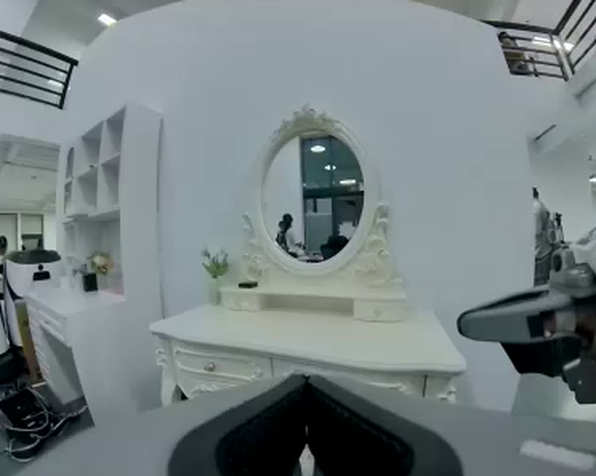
Need depth of the white dressing table at pixel (308, 329) from the camera. [centimetres]
Answer:
76.6 cm
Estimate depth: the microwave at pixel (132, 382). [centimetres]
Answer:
can't see any microwave
